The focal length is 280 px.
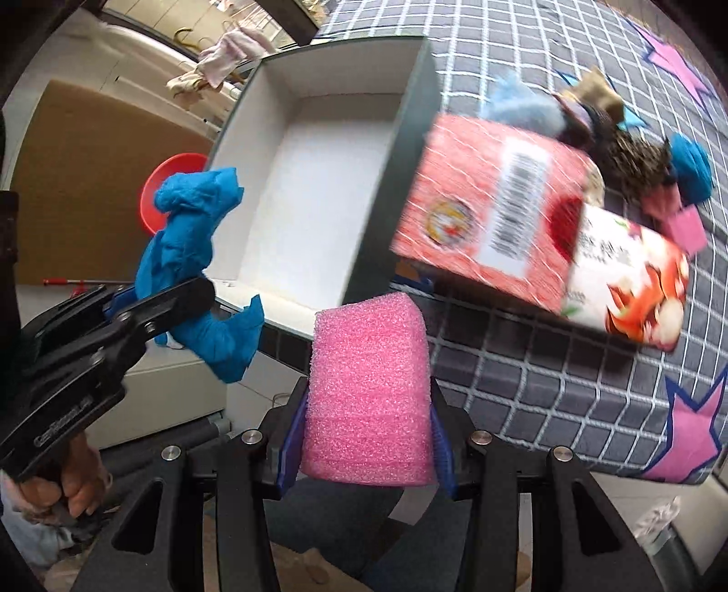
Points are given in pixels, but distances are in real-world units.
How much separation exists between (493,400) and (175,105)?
1562 millimetres

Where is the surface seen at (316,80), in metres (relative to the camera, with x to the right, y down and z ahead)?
(-0.062, -0.285, 0.257)

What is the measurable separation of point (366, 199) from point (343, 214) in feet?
0.099

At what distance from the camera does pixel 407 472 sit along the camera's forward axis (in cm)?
7.5

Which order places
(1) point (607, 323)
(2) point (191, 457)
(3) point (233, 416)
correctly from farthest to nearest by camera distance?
(3) point (233, 416), (1) point (607, 323), (2) point (191, 457)

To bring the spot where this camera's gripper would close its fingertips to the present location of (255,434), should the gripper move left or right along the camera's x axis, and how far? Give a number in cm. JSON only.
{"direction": "left", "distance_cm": 3.5}

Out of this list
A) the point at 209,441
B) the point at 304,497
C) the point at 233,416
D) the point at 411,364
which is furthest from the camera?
the point at 233,416

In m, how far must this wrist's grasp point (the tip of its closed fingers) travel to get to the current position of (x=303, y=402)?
0.039

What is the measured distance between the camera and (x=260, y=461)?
0.227ft

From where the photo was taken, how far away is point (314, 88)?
274 millimetres

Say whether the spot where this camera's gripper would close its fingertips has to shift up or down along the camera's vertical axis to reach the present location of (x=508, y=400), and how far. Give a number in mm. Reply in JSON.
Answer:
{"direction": "down", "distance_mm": 46}

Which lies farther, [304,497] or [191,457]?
[304,497]

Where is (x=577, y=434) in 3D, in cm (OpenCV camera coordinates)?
(21.0, 12.2, 20.1)

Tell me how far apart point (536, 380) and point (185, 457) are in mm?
266

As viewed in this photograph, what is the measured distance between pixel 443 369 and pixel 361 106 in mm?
317

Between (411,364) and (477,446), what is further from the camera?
(411,364)

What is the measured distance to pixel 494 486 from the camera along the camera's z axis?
0.053 meters

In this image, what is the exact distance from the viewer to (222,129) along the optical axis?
24.5 cm

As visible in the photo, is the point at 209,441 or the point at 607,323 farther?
the point at 209,441

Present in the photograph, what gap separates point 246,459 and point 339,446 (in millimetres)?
31

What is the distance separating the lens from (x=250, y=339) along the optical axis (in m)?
0.182

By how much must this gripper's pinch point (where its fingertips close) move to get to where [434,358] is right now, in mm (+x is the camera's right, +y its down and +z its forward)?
(63, 8, 129)

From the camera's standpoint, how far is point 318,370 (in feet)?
0.342

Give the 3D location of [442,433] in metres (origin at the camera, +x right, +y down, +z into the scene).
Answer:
(0.023, 0.037, 0.078)

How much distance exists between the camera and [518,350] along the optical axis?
0.230 m

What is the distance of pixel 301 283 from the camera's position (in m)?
0.312

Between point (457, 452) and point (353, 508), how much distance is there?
1.000ft
